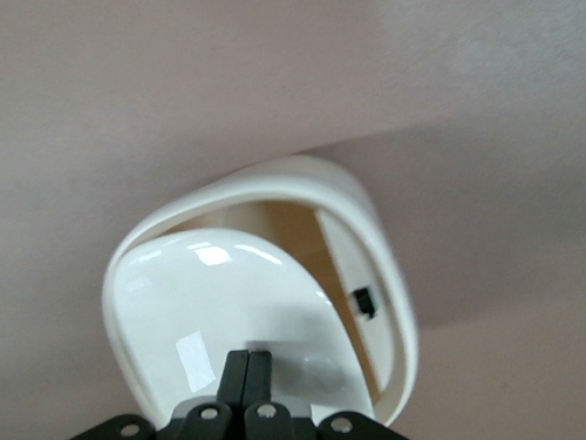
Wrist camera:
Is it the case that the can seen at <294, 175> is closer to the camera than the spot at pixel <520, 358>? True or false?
True
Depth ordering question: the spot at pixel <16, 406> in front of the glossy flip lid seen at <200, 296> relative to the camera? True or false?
False
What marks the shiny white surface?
Bright light reflections
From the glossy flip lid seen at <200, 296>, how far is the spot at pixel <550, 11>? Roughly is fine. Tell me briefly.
Close to 10 inches.
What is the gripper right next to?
Lid
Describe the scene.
A white bin-like container with a glossy, tilted lid stands against a plain pinkish-beige surface. Part of its inside is visible, with a brownish area and a small black piece. A black gripper reaches in from the bottom of the view.
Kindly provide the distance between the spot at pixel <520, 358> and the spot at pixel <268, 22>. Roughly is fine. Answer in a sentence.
I get 11 inches.
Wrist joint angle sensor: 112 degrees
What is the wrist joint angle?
112 degrees
